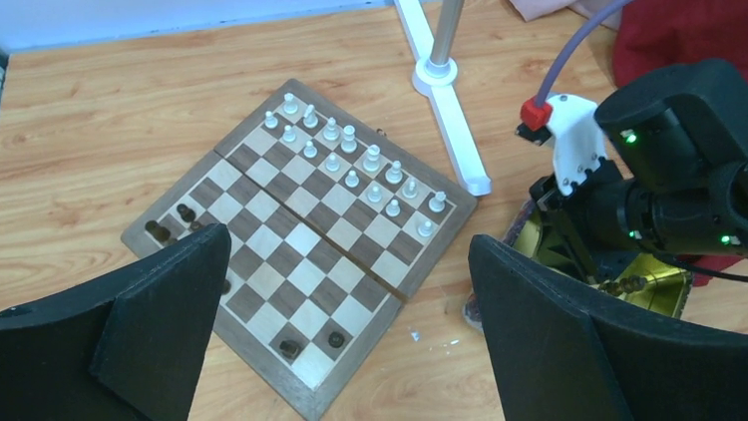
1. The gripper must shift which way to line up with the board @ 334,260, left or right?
left
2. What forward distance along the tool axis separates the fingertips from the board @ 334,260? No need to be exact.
153 mm
